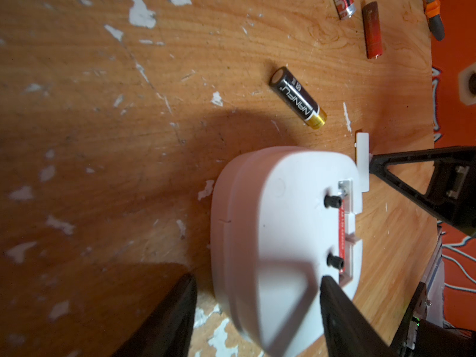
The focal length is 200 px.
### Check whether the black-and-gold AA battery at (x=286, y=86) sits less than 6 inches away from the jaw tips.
Yes.

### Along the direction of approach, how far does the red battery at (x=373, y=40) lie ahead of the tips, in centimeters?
18.3 centimeters.

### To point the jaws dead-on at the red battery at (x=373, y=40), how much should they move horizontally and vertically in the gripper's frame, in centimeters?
12.0 centimeters right / 10.9 centimeters up.

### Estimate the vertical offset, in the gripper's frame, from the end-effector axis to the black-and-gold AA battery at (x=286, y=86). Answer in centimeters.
7.7 centimeters up.

